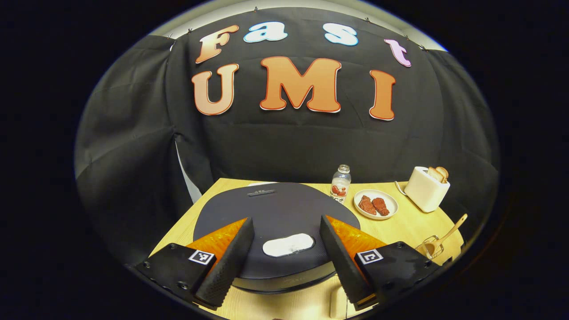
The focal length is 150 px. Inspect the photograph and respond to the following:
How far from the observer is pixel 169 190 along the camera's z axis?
27.72 inches

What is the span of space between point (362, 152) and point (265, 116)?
532mm

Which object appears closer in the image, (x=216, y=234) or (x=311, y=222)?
(x=216, y=234)

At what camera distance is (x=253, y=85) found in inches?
22.45

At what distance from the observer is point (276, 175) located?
2.533 ft

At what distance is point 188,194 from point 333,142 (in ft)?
3.622

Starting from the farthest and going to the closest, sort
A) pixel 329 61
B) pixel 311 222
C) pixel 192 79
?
1. pixel 192 79
2. pixel 329 61
3. pixel 311 222

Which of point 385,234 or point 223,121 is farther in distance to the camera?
point 223,121

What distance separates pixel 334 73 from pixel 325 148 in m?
0.421

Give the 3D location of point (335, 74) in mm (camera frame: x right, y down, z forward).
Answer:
(233, -461, 504)

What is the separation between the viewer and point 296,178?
76.1 centimetres

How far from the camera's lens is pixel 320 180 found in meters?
0.749

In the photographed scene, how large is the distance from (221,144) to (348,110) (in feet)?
2.301

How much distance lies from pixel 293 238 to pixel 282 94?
2.064 feet

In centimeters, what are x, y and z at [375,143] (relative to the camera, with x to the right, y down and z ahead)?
(47.1, -10.9, 62.6)

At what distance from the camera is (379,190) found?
1.812 feet

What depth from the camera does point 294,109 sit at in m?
0.606

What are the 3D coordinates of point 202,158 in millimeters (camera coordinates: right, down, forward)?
(-577, -27, 871)

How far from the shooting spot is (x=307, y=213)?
0.191 m

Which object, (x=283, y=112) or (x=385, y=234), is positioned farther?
(x=283, y=112)

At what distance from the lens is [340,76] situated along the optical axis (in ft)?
1.668

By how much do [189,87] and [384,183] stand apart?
53.08 inches

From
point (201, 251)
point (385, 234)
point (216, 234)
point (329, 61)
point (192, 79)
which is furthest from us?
point (192, 79)
